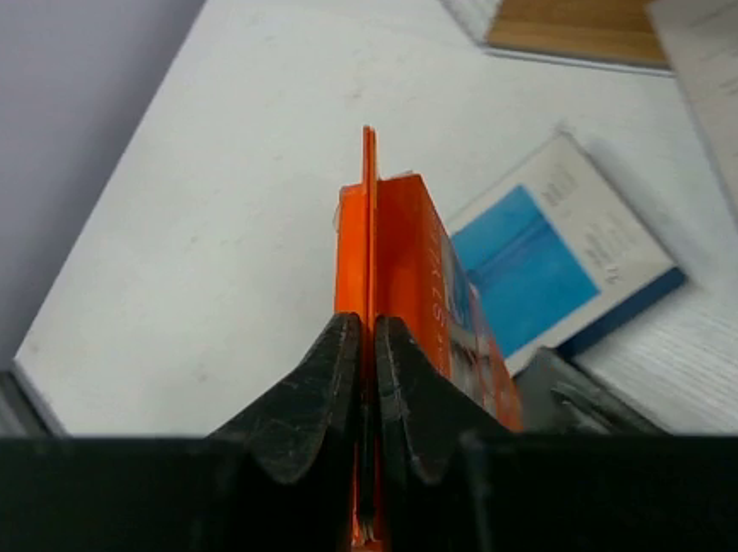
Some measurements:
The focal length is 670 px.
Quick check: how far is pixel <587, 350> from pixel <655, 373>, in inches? 1.6in.
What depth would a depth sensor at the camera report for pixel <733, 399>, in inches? 14.0in.
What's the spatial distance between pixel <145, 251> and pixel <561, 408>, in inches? 18.6in.
